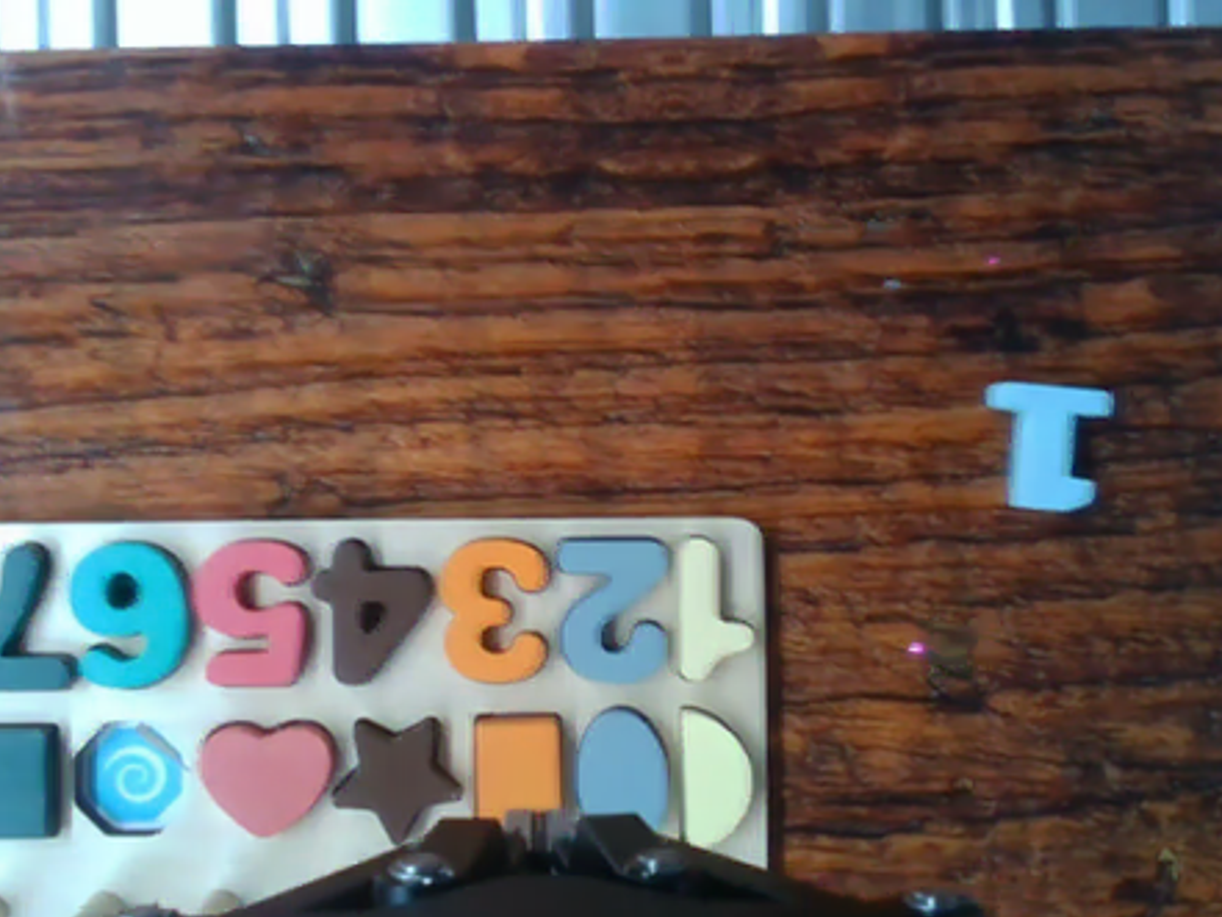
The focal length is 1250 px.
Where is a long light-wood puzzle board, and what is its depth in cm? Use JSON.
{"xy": [42, 716], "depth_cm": 40.8}
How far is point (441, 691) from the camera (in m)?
0.411
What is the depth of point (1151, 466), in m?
0.424
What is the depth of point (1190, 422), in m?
0.424
